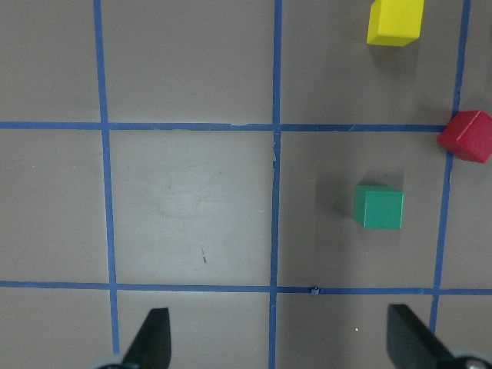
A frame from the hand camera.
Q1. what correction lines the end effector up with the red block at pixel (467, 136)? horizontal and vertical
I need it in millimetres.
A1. 260 right; 89 up

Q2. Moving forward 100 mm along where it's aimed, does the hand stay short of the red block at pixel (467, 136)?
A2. Yes

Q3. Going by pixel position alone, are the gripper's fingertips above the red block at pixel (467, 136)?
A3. No

